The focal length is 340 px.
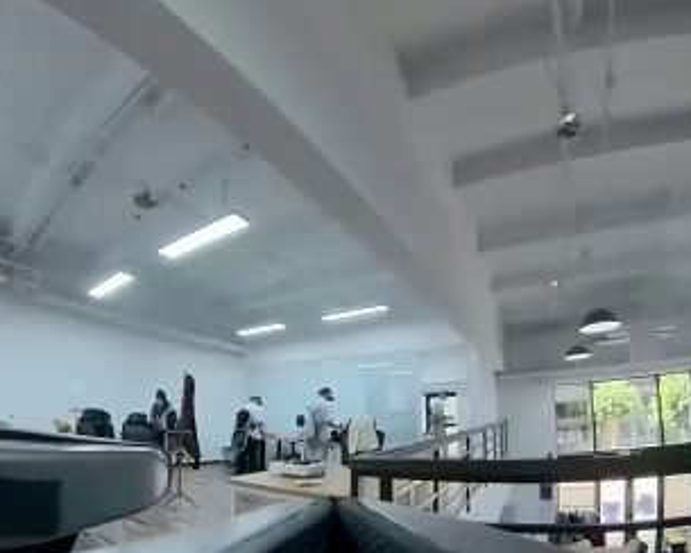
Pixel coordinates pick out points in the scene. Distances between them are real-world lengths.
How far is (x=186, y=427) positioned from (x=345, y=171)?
3.65m

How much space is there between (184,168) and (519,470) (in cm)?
381.6

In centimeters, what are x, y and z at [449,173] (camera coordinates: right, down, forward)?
(115.6, -117.0, 375.1)

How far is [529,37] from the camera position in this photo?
213.8cm

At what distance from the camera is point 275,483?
72.68 inches

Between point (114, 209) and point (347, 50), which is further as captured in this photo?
point (114, 209)

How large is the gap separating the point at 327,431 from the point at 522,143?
4378mm

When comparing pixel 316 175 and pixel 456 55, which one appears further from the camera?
pixel 456 55

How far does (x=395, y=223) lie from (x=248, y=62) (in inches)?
46.01

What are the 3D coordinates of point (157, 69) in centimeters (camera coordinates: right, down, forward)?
(-56.2, -65.2, 91.2)

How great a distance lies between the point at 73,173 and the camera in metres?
3.01

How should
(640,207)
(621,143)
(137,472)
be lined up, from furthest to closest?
(640,207) > (621,143) > (137,472)

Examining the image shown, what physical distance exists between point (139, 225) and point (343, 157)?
3973 millimetres

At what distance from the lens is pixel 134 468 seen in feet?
0.34

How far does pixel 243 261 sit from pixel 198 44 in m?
4.88

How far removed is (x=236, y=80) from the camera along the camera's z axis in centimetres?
99.0

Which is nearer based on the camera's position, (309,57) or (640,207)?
(309,57)

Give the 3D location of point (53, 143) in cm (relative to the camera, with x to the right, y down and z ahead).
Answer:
(-272.2, -135.7, 260.3)

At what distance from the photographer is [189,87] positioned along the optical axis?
0.99 m

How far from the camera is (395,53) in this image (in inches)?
95.40

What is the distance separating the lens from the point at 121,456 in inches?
4.02

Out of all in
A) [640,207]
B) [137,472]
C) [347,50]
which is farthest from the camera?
[640,207]

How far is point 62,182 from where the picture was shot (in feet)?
10.18
